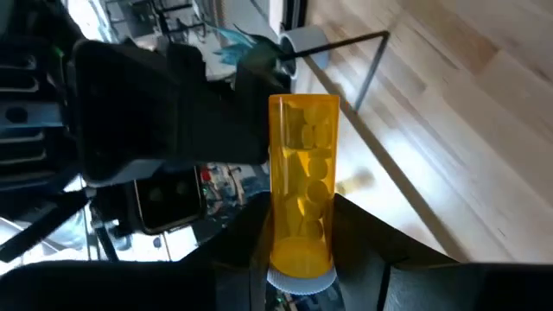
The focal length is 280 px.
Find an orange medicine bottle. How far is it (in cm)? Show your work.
Position in the image: (301, 173)
Endpoints: (271, 193), (334, 193)
Size in pixels = 334 - 271 = 63 px
Physical size ~ 2.1 cm
Depth = focal length * physical size / size in pixels = 280 * 2.1 / 63 = 9.3 cm
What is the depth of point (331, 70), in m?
0.60
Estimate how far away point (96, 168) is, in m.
0.13
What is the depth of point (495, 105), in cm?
30.3
